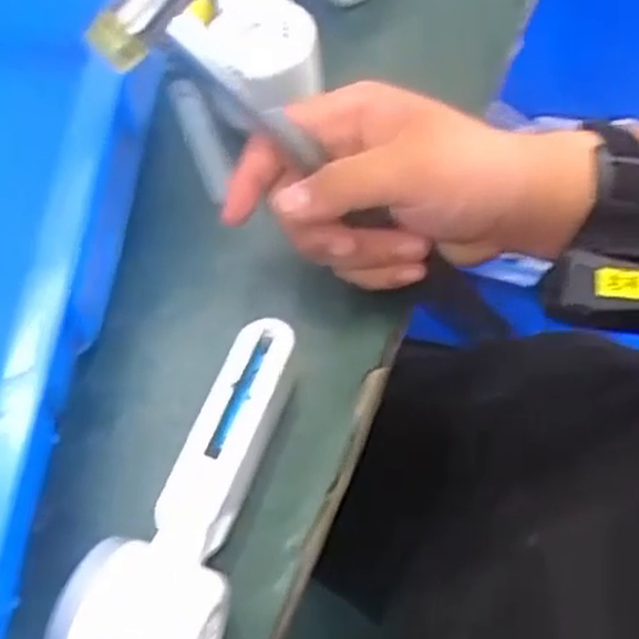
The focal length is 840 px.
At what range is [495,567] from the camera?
0.396 m

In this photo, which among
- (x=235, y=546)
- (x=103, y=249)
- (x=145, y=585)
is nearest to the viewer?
(x=145, y=585)

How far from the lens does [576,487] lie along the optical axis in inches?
16.59

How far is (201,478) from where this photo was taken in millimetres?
347

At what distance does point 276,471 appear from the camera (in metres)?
0.406

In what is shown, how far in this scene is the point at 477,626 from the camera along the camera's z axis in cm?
38.1

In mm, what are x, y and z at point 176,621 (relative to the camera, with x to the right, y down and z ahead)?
(-57, 119, 330)

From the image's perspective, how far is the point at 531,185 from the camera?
15.32 inches

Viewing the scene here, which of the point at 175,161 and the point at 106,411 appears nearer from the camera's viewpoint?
the point at 106,411

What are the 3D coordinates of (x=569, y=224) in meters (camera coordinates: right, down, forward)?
(0.118, -0.045, 0.406)

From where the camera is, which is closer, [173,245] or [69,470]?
[69,470]

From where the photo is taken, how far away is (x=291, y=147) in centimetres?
38.4

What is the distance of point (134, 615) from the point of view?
32.7 centimetres

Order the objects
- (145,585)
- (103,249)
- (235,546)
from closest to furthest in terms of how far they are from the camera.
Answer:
(145,585) → (235,546) → (103,249)

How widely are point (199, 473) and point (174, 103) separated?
221mm

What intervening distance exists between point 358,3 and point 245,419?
0.291 m

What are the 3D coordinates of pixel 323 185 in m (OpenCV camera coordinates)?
(0.002, -0.058, 0.365)

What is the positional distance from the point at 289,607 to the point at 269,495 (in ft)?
0.174

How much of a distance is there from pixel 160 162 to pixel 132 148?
0.054 feet

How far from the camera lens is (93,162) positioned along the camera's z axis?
17.56 inches

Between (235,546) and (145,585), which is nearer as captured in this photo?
(145,585)

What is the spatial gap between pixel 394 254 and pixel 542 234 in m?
0.073

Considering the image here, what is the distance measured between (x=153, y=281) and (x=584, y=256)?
21.4 centimetres
